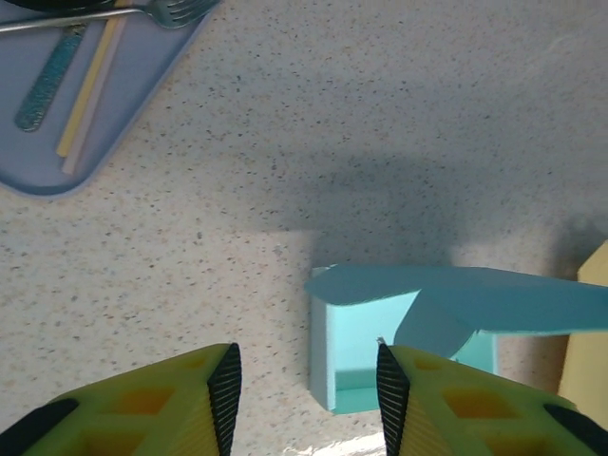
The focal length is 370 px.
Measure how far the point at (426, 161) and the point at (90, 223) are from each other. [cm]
30.3cm
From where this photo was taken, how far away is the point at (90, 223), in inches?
10.5in
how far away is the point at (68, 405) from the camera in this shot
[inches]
2.4in
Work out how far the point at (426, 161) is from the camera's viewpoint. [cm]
37.0cm
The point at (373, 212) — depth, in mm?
342mm
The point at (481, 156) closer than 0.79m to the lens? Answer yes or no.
yes
